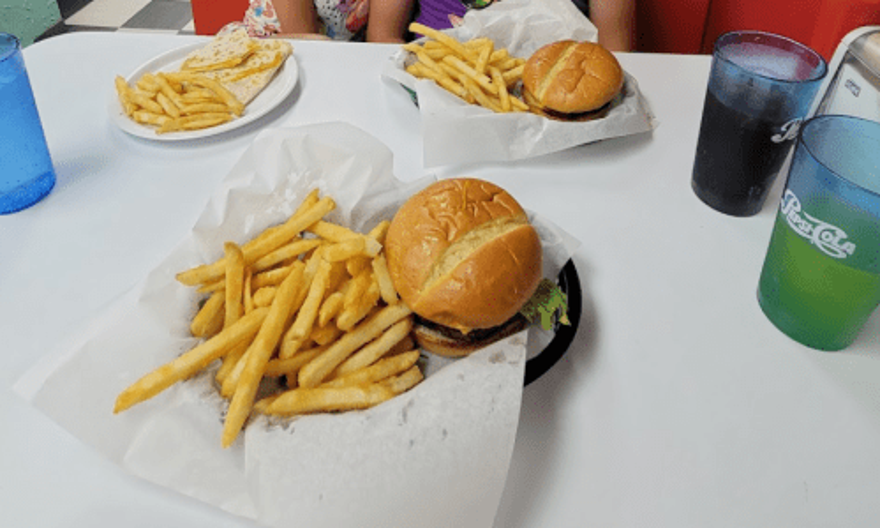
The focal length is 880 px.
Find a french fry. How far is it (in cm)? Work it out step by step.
Pixel: (258, 361)
Edge pixels: (223, 445), (293, 274)
Apparent size = √((293 − 223)² + (445 − 274)²) = 185 px
Real size ≈ 12.0 cm
Depth = focal length × real size ÷ apparent size = 880 × 12.0 ÷ 185 = 57.1 cm
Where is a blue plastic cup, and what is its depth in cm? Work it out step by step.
Pixel: (752, 117)
Edge pixels: (720, 211), (778, 36)
Apparent size = √((778 − 720)² + (211 − 36)²) = 184 px
Real size ≈ 15.3 cm
Depth = focal length × real size ÷ apparent size = 880 × 15.3 ÷ 184 = 73.2 cm
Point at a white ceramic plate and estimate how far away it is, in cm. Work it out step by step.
Pixel: (242, 120)
Edge pixels: (108, 106), (295, 85)
Apparent size = √((295 − 108)² + (106 − 85)²) = 188 px
Real size ≈ 20.3 cm
Depth = focal length × real size ÷ apparent size = 880 × 20.3 ÷ 188 = 95.0 cm
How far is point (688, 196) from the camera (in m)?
0.804
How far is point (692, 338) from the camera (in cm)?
66.2
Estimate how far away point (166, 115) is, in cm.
88.1
